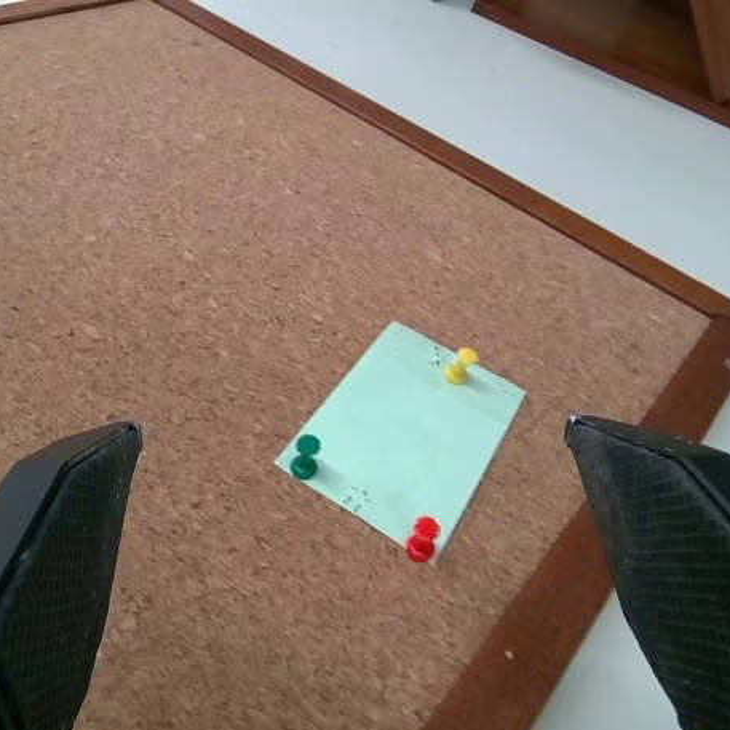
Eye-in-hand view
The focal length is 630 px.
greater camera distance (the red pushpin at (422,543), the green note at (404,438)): green note
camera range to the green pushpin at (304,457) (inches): 6.7
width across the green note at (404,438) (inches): 2.0
